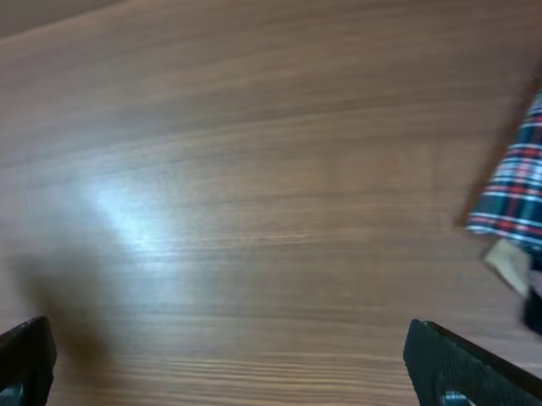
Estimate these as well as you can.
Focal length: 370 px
Question: What distance along the pointing axis separates the jaws from the plaid shirt at (539, 208)? Give it in mm.
Answer: 220 millimeters

Question: The gripper needs to line up with the plaid shirt at (539, 208); what side-to-side move does that take? Give it in mm.
Answer: right 265 millimeters

